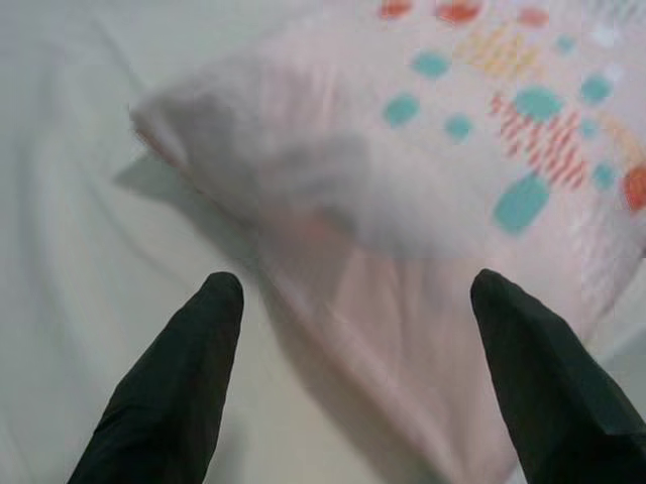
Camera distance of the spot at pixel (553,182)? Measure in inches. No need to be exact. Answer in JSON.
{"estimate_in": 9}
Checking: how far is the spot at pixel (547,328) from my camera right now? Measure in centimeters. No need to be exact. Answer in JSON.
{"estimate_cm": 8}
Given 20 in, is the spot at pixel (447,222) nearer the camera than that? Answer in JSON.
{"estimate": true}
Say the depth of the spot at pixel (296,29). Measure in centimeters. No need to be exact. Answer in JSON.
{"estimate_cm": 30}
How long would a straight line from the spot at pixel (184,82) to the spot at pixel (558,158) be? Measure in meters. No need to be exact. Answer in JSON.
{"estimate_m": 0.25}
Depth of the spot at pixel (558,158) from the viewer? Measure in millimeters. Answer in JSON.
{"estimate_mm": 241}
